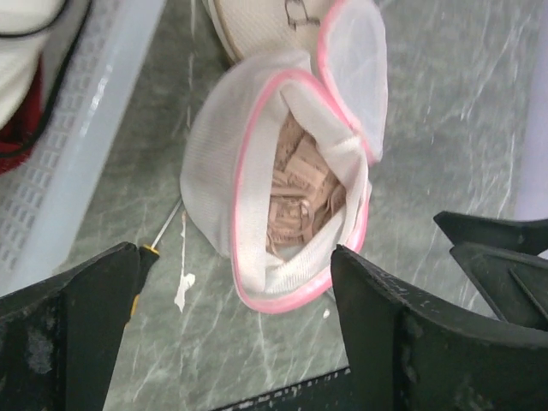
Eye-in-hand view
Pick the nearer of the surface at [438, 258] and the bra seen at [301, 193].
the bra seen at [301, 193]
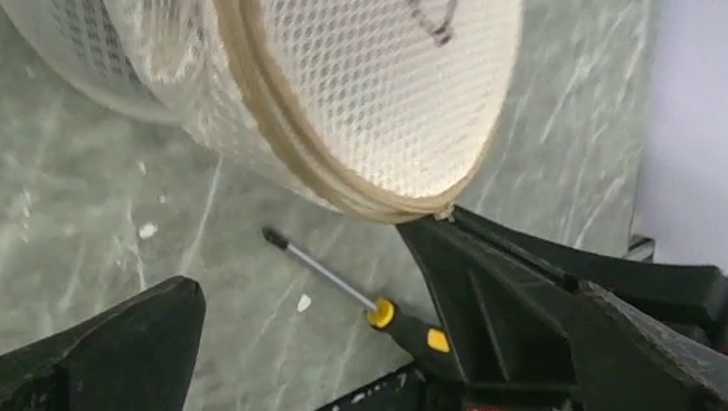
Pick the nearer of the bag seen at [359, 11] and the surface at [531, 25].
the bag seen at [359, 11]
